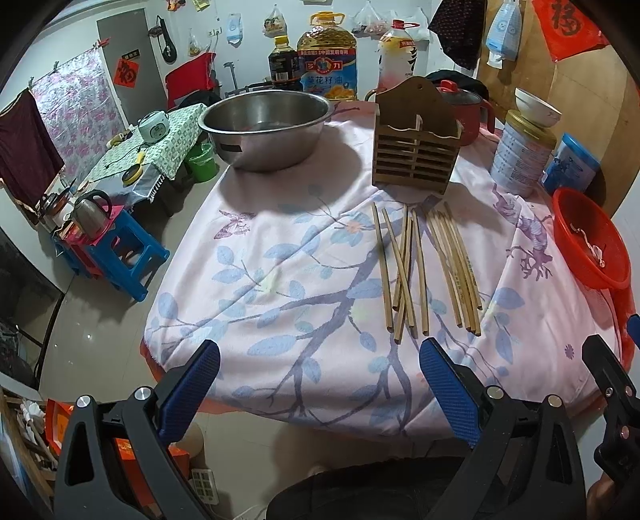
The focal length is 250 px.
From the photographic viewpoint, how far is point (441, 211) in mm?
378

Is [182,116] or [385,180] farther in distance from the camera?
[182,116]

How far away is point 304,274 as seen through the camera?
1.055 feet

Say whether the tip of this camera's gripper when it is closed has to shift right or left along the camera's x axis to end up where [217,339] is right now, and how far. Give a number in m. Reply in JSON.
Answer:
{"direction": "left", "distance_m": 0.122}

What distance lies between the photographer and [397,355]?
0.831ft

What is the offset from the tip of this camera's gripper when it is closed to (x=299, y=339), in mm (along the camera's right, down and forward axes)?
(-25, 41, 138)

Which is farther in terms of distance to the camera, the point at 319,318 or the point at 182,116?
the point at 182,116

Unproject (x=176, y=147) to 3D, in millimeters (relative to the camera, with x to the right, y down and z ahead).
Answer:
(-996, -858, 1321)

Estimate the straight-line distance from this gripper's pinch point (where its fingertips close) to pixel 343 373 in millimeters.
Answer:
133

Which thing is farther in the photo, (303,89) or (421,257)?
(303,89)

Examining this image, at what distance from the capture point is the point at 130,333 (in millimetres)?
1060

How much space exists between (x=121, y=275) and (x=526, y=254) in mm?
1610

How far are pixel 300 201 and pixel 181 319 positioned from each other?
26.1 centimetres

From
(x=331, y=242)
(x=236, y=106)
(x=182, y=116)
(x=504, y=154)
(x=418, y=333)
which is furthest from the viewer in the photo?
(x=182, y=116)

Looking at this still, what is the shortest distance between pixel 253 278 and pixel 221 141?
25.7cm

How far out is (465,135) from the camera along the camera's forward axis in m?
0.46

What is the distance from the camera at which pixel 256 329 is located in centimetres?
27.7

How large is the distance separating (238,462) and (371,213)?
1044mm

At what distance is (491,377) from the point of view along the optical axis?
0.22 metres

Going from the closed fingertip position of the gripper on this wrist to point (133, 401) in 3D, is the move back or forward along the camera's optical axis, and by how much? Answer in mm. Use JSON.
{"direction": "back", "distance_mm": 72}

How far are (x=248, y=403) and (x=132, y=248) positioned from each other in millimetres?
1742

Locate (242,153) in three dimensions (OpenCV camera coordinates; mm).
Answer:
(-140, -212, 386)

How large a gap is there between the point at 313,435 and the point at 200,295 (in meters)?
0.81

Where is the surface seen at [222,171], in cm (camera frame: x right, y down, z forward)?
(-80.5, -81.8, 177.7)

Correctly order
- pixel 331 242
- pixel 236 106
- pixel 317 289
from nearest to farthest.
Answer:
pixel 317 289 → pixel 331 242 → pixel 236 106

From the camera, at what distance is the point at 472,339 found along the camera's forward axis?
0.26 m

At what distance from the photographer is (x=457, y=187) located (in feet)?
1.36
